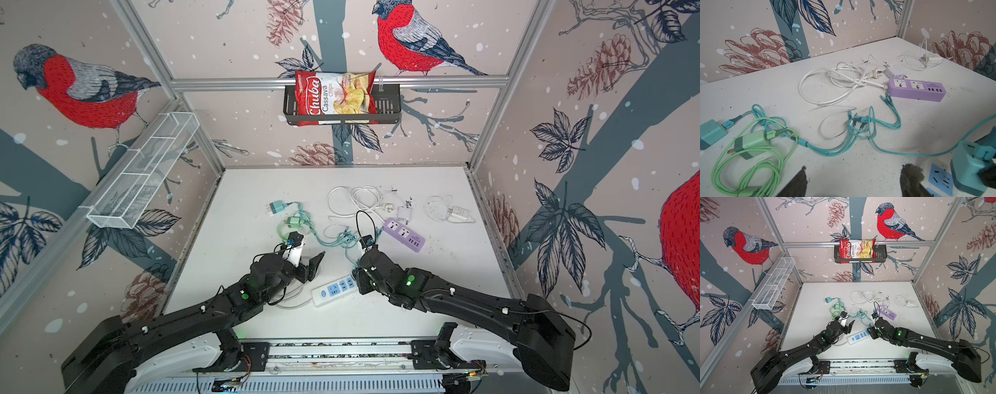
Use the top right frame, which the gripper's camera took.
left or right the plug at <966, 167> ... Right
the green charger at <751, 143> horizontal side vs hand ... Left
